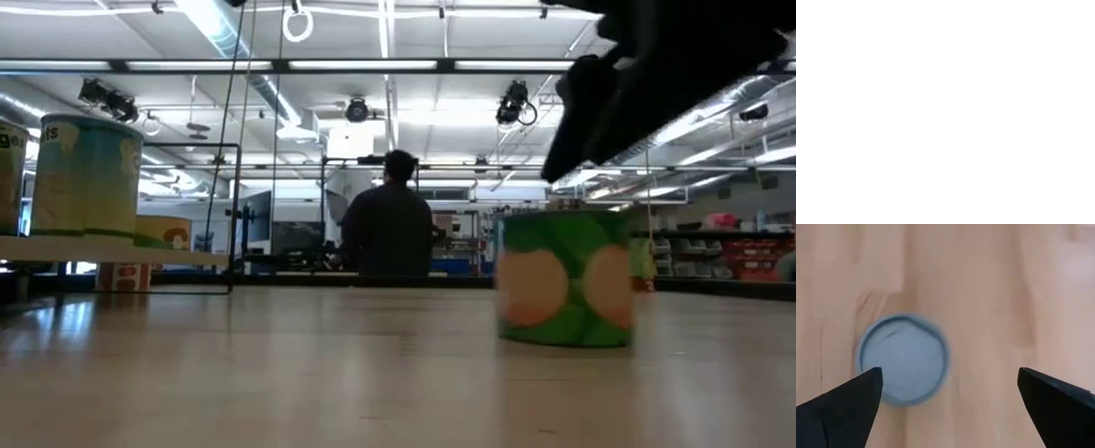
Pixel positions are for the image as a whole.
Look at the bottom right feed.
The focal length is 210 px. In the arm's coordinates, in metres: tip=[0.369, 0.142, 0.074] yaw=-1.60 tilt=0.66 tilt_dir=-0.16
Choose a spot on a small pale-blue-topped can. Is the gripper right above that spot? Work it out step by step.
Small pale-blue-topped can: pixel (903, 358)
Going straight down, the gripper lands at: (943, 381)
Gap right in the image ~ -0.028 m
Gap up in the image ~ 0.014 m
Image right, in the arm's axes = (cos(yaw), sin(yaw)) = (cos(-1.60), sin(-1.60)) = (-0.029, -1.000)
Image up, in the arm's axes = (-sin(yaw), cos(yaw)) = (1.000, -0.029)
Move = gap right * image right + gap up * image up = -0.028 * (-0.029, -1.000) + 0.014 * (1.000, -0.029) = (0.015, 0.028) m
Goal = tip + move = (0.369, 0.142) + (0.015, 0.028) = (0.384, 0.170) m
Length of the move = sqrt(0.015**2 + 0.028**2) = 0.032 m
Lined up (within 0.02 m)? 0.032 >= 0.02, so no
